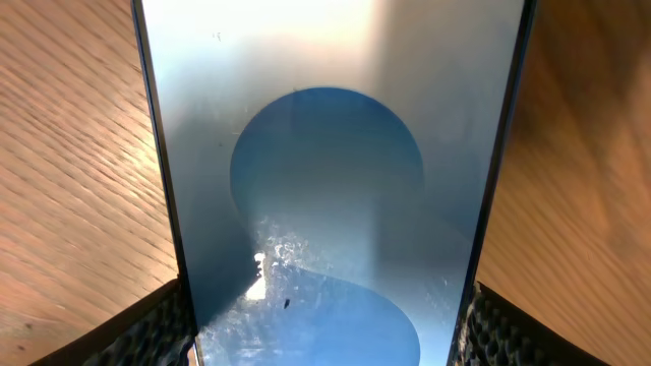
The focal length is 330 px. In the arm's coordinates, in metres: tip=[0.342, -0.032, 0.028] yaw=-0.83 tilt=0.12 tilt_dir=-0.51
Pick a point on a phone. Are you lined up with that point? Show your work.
Phone: pixel (331, 102)
Going straight down, the gripper lands at: (324, 300)
Gap right in the image ~ 0.001 m
Gap up in the image ~ 0.057 m
Image right, in the arm's axes = (cos(yaw), sin(yaw)) = (cos(-0.83), sin(-0.83)) = (0.675, -0.738)
Image up, in the arm's axes = (-sin(yaw), cos(yaw)) = (0.738, 0.675)
Move = gap right * image right + gap up * image up = 0.001 * (0.675, -0.738) + 0.057 * (0.738, 0.675) = (0.043, 0.038) m
New position = tip + move = (0.342, -0.032) + (0.043, 0.038) = (0.385, 0.006) m
Length of the move = sqrt(0.043**2 + 0.038**2) = 0.057 m
Lined up (within 0.02 m)? 0.057 >= 0.02, so no
